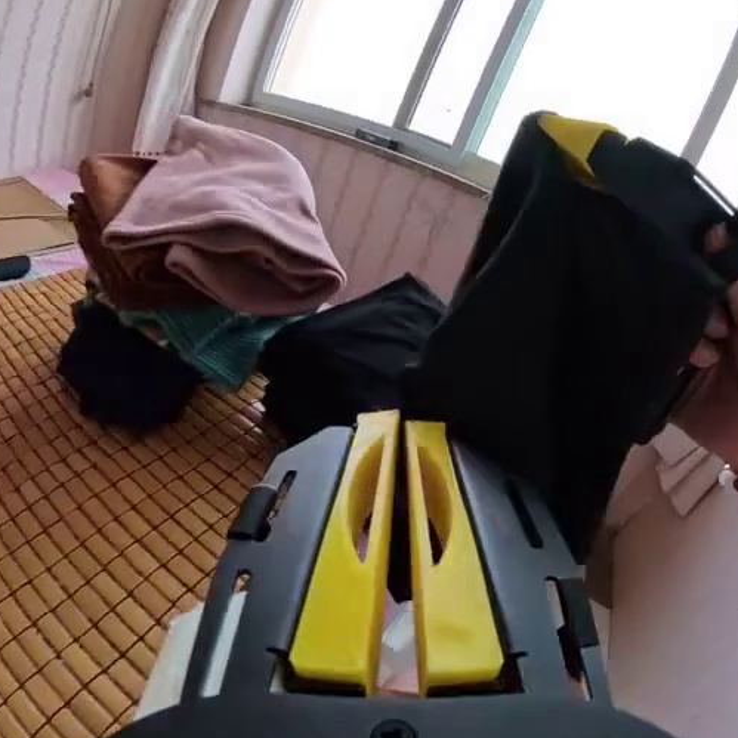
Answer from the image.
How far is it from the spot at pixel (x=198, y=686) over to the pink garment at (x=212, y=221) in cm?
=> 49.6
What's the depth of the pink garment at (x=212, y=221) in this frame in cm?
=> 46.5
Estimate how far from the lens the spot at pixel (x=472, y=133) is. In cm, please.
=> 156.1
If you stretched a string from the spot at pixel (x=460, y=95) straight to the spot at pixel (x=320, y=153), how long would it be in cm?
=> 66.4
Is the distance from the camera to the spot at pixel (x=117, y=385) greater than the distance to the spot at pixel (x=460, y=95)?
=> no
